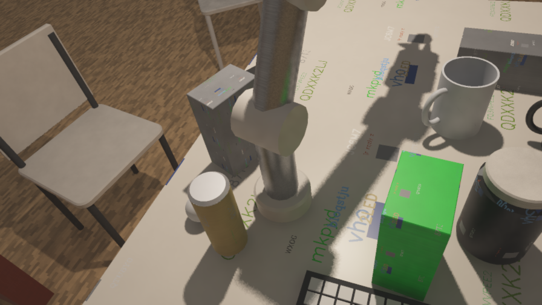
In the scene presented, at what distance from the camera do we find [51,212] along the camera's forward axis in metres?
1.893

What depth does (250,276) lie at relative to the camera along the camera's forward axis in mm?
513

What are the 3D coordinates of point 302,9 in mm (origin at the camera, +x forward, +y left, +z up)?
(394, -33, 150)

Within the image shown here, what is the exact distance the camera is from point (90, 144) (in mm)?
1499

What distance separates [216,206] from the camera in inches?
17.63

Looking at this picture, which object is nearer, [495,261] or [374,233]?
[495,261]

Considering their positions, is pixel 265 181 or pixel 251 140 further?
pixel 265 181

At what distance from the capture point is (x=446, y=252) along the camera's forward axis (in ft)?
1.640

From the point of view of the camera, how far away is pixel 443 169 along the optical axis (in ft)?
1.297

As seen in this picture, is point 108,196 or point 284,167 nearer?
point 284,167

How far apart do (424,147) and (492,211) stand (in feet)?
0.729

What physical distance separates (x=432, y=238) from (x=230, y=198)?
0.758 feet

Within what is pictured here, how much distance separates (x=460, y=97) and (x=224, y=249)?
417 millimetres

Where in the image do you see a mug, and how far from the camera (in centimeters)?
(461, 101), 57.3 centimeters

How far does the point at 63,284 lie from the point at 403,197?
168.4 cm

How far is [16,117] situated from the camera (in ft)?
4.574

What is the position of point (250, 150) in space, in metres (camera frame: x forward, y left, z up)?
(0.636, 0.035, 0.004)

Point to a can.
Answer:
(218, 212)

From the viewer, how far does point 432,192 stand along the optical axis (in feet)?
1.239

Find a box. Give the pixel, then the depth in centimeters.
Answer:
[217,115], 53.9 centimeters
